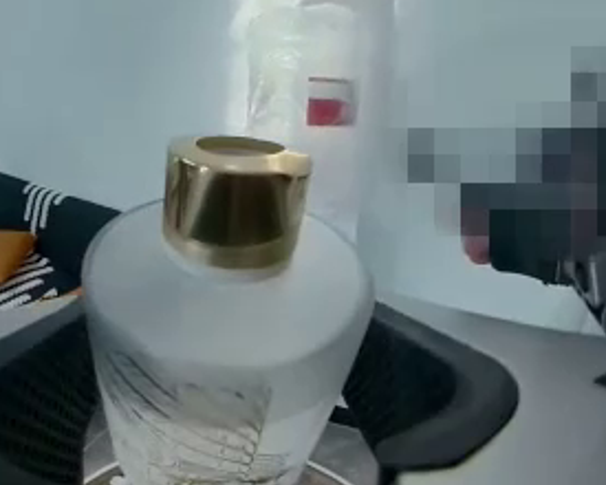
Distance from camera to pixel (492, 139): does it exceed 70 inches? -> nope
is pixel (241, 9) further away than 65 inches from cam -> nope
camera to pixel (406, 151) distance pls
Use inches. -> I'd estimate 35.4 inches.
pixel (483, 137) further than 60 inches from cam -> nope
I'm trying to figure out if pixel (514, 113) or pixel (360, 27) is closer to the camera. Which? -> Pixel (360, 27) is the nearer one.
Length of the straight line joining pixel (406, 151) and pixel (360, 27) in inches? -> About 14.3 inches, straight-line.
